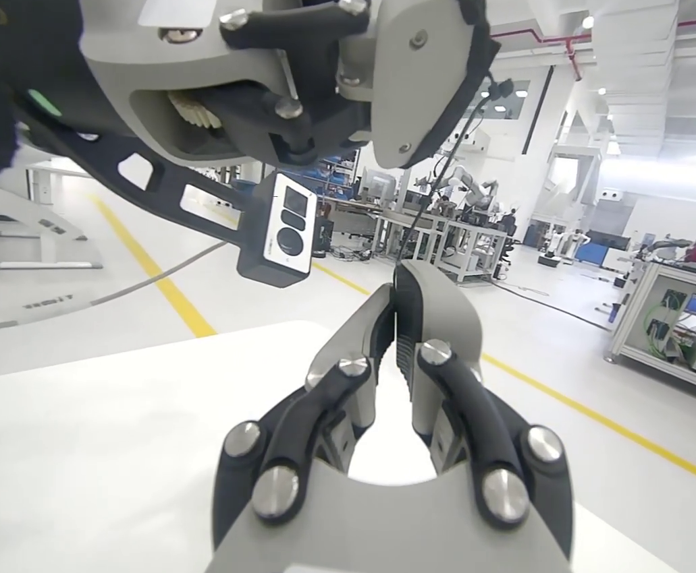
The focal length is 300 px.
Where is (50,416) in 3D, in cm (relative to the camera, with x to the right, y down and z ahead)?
(-29.4, 13.1, 35.8)

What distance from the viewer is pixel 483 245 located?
3990 mm

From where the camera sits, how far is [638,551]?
0.282m

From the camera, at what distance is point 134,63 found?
0.090 meters

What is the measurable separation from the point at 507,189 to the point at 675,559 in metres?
5.847

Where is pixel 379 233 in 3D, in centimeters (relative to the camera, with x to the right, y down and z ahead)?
(48.5, -76.0, 428.2)

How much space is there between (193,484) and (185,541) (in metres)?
0.050

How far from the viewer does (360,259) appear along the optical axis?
406.7 centimetres

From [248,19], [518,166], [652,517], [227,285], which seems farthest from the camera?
[518,166]

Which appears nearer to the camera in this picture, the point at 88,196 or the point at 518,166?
the point at 88,196

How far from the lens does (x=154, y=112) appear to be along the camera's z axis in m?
0.103

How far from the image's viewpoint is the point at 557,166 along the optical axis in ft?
17.203

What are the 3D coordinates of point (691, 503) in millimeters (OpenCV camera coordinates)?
(1504, 953, 1113)

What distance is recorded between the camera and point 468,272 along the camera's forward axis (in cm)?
379.4

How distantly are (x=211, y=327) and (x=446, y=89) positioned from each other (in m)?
1.991

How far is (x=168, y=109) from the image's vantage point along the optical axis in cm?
10.6

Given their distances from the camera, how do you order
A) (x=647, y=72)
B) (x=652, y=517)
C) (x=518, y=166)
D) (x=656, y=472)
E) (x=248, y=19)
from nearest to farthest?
(x=248, y=19), (x=652, y=517), (x=656, y=472), (x=647, y=72), (x=518, y=166)

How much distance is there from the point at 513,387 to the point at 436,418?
2.016 m

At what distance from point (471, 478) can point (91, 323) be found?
215.3 cm

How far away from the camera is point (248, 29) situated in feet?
0.281

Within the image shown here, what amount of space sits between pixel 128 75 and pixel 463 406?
0.409 feet

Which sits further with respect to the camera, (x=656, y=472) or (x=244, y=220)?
(x=656, y=472)
